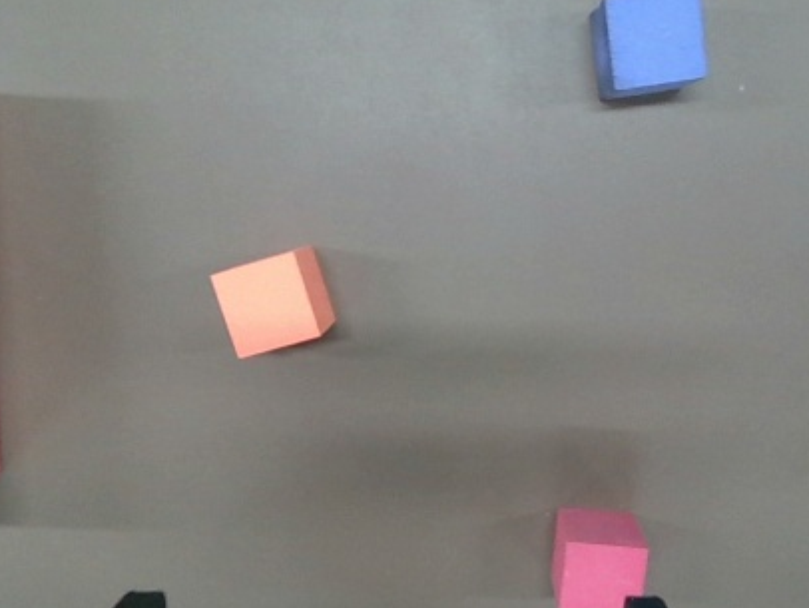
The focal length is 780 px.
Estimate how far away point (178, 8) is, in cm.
54.2
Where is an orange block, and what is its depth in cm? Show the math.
Position in the image: (273, 302)
Edges: (224, 318), (325, 288)
Size in pixels = sqrt((325 - 224)^2 + (318 - 288)^2) = 105 px
True size: about 7.3 cm
Depth = focal length * true size / size in pixels = 780 * 7.3 / 105 = 54.2 cm
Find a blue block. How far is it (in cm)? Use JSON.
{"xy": [646, 32], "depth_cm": 47.8}
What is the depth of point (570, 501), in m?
0.601
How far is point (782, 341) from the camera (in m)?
0.573
